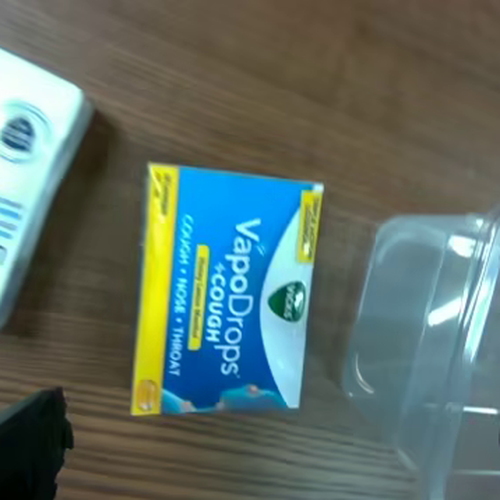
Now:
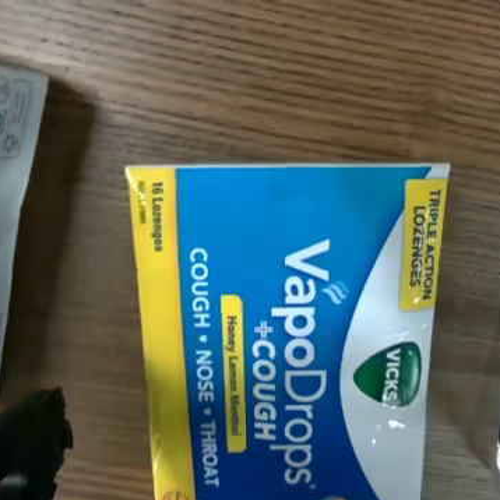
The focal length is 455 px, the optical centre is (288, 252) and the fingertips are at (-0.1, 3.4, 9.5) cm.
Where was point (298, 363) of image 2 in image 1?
[237, 290]
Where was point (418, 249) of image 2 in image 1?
[306, 228]
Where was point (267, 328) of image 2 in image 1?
[222, 267]
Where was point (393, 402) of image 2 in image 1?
[289, 319]
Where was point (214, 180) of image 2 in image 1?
[201, 178]
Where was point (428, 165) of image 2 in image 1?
[312, 183]
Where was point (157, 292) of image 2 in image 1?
[159, 240]
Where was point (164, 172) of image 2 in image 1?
[171, 168]
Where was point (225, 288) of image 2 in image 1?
[200, 240]
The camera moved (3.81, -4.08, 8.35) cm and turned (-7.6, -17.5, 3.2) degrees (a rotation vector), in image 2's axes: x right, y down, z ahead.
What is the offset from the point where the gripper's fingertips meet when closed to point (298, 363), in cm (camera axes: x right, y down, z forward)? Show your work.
Match in image 1: (237, 290)
Lens distortion: small
Corrected for the turn = (237, 290) rotated by (7.6, 17.5, -3.2) degrees = (378, 228)
Shift in y = 228 - 363 = -135 px
Pixels from centre = 228 - 252 = -24 px
Depth = (focal length * move down - pixels from centre * move ahead) / shift = (455 * (-4.08) - (-24) * 8.35) / (-135) = (-1856.4 - (-200.4)) / (-135) = -1656 / (-135) = 12.3 cm
Right of the camera = (x - centre x) * depth / focal length = (298 - 288) * 12.3 / 455 = 0.3 cm
Down from the camera = (y - centre y) * depth / focal length = (363 - 252) * 12.3 / 455 = 3.0 cm
From the fingertips = (right, down, depth) - fingertips = (0.3, 3.0, 12.3) - (-0.1, 3.4, 9.5) = (0.4, -0.4, 2.8) cm
Between the fingers? no
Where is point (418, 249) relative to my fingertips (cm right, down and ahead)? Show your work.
Match in image 1: (306, 228)
Lens distortion: small
Corrected for the turn = (306, 228) rotated by (7.6, 17.5, -3.2) degrees = (450, 158)
Shift in y = 158 - 249 = -91 px
Pixels from centre = 158 - 252 = -94 px
Depth = (focal length * move down - pixels from centre * move ahead) / shift = (455 * (-4.08) - (-94) * 8.35) / (-91) = (-1856.4 - (-784.9)) / (-91) = -1071.5 / (-91) = 11.8 cm
Right of the camera = (x - centre x) * depth / focal length = (418 - 288) * 11.8 / 455 = 3.4 cm
Down from the camera = (y - centre y) * depth / focal length = (249 - 252) * 11.8 / 455 = -0.1 cm
From the fingertips = (right, down, depth) - fingertips = (3.4, -0.1, 11.8) - (-0.1, 3.4, 9.5) = (3.5, -3.5, 2.3) cm
Between the fingers? no
